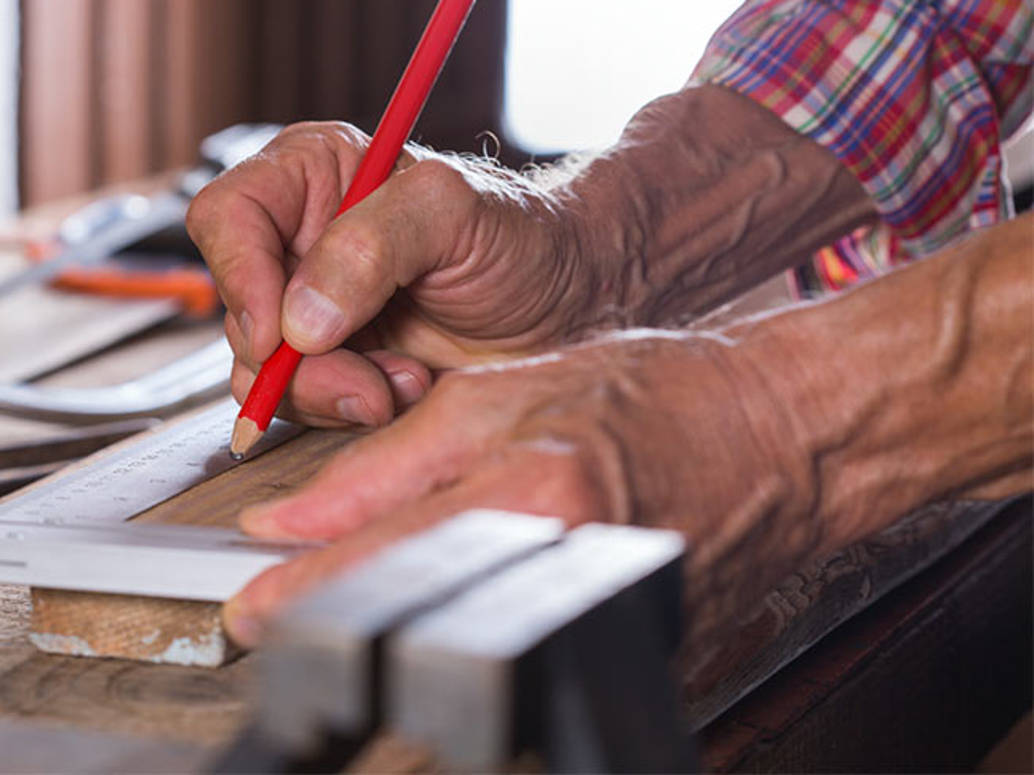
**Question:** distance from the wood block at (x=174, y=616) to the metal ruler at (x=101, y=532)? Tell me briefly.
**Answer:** Straight line: 3.5 centimetres.

